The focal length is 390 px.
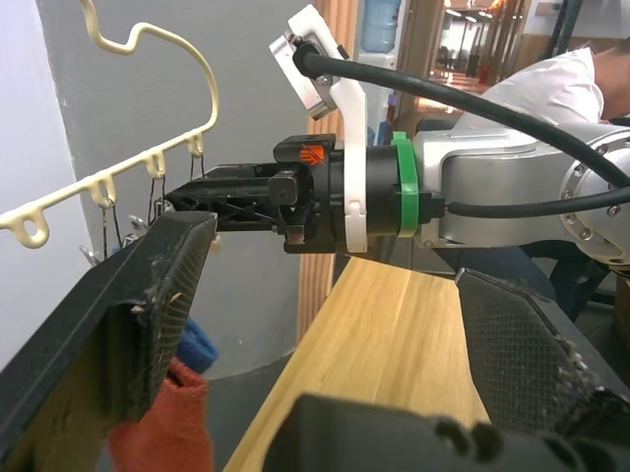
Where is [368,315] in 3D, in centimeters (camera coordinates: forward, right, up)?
(50.7, 7.2, -10.2)

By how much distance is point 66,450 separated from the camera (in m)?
0.060

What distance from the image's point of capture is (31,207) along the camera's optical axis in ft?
0.510

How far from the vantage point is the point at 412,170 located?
18.8 cm

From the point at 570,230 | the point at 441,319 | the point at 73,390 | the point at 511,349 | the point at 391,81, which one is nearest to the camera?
the point at 73,390

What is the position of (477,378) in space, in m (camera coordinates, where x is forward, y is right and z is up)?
(0.092, 0.040, -0.034)

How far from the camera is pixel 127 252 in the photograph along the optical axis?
0.239ft

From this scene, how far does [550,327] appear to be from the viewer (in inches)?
2.85

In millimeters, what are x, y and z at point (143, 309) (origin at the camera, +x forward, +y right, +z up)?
(63, -27, -12)

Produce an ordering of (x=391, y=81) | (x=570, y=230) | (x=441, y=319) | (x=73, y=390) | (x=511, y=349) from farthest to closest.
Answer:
(x=441, y=319) → (x=570, y=230) → (x=391, y=81) → (x=511, y=349) → (x=73, y=390)

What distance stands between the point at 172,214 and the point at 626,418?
93 mm

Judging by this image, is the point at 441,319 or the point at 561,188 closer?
the point at 561,188

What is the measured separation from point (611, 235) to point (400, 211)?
0.101 meters

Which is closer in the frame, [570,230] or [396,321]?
[570,230]

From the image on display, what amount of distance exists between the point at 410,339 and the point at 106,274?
43.7cm

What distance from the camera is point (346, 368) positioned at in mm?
441

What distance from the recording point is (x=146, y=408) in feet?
0.232

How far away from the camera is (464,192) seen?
0.193 m

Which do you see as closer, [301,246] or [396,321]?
[301,246]

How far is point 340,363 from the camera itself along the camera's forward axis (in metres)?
0.447

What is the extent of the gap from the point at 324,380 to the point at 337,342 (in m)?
0.056

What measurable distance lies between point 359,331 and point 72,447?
443 mm

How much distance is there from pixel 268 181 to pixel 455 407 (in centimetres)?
32.6
